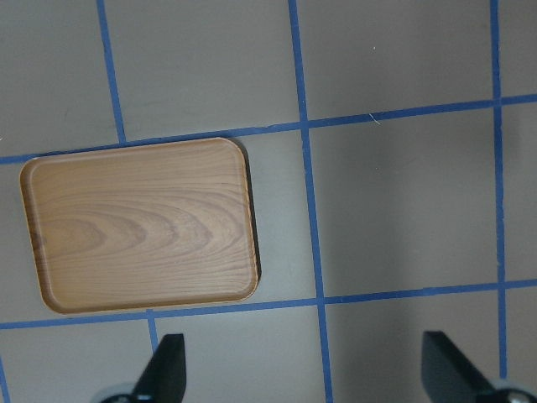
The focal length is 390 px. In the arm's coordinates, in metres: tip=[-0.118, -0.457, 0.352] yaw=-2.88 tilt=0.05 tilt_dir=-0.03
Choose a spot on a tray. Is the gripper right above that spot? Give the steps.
Tray: pixel (137, 227)
Where the gripper would land: (296, 219)
Offset right in the image ≈ -0.218 m
Offset up in the image ≈ -0.009 m
Image right, in the arm's axes = (cos(yaw), sin(yaw)) = (cos(-2.88), sin(-2.88)) = (-0.966, -0.259)
Image up, in the arm's axes = (-sin(yaw), cos(yaw)) = (0.259, -0.966)
Move = offset right * image right + offset up * image up = -0.218 * (-0.966, -0.259) + (-0.009) * (0.259, -0.966) = (0.208, 0.065) m
Target = tip + move = (-0.118, -0.457) + (0.208, 0.065) = (0.090, -0.392) m
Distance to move = sqrt(0.208^2 + 0.065^2) = 0.218 m
Lined up (within 0.02 m)? 0.218 >= 0.02, so no
